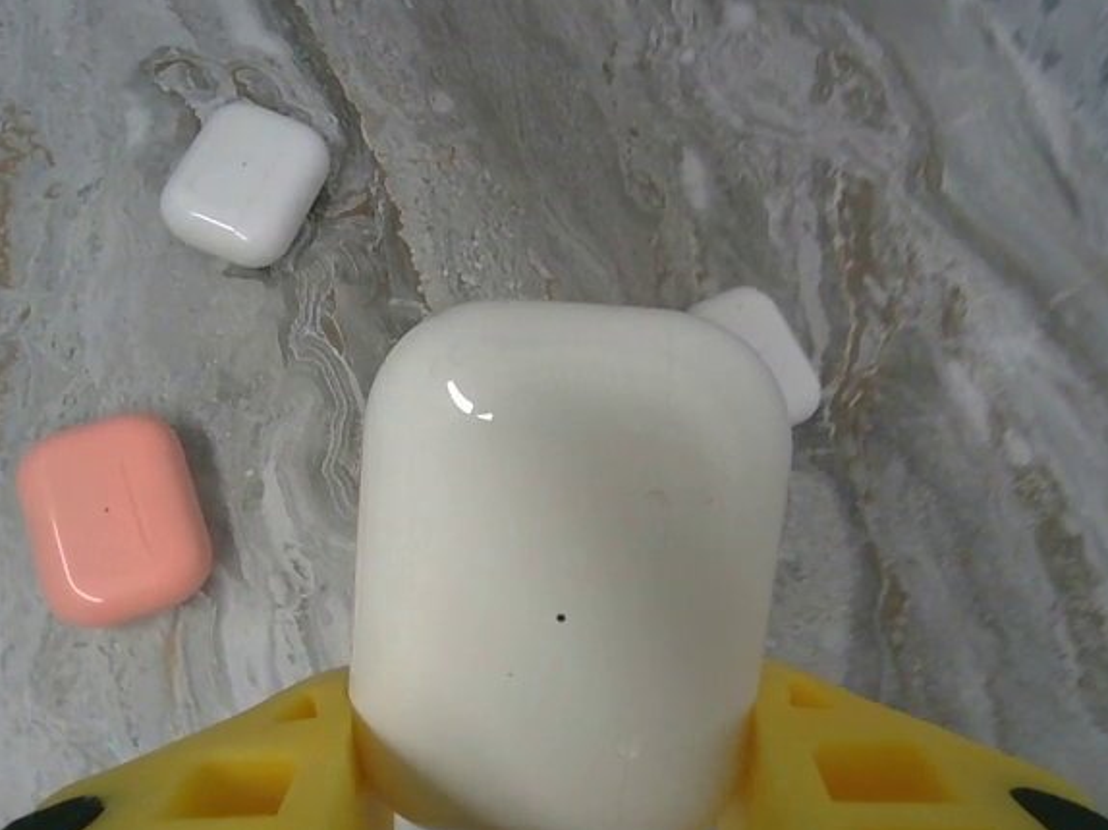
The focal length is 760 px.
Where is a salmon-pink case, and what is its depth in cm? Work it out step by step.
Position in the image: (112, 516)
Endpoints: (88, 423), (140, 617)
Apparent size = sqrt((140 - 88)^2 + (617 - 423)^2) = 201 px
Real size ≈ 5.9 cm
Depth = focal length * real size / apparent size = 760 * 5.9 / 201 = 22.3 cm
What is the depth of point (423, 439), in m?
0.076
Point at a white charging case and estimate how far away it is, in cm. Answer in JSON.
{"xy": [572, 570], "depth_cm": 7.5}
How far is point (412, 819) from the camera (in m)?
0.079
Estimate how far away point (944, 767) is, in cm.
6.6
